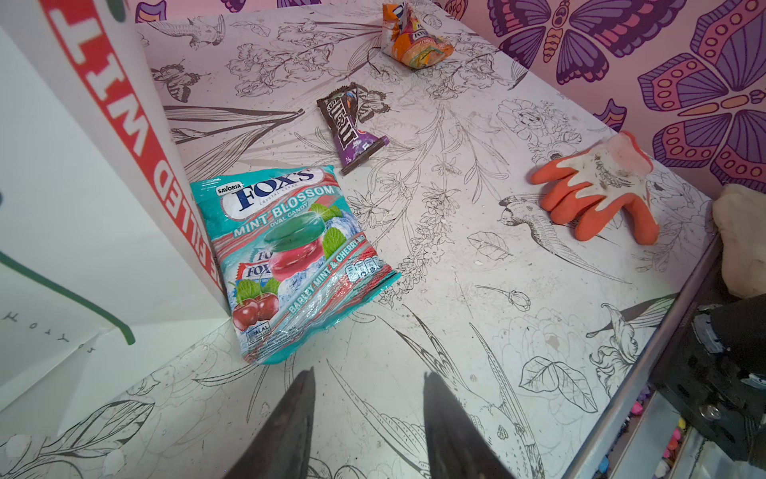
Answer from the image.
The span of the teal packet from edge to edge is 0.114 m.
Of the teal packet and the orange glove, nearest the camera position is the teal packet.
